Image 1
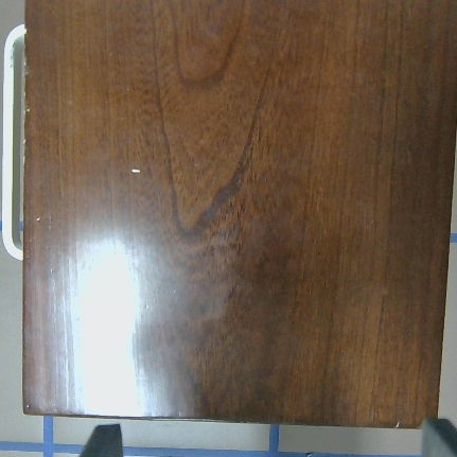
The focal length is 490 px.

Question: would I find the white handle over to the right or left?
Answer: left

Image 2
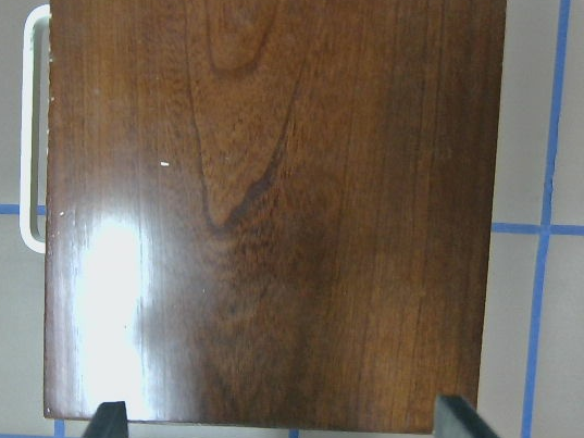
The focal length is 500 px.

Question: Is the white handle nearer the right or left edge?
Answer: left

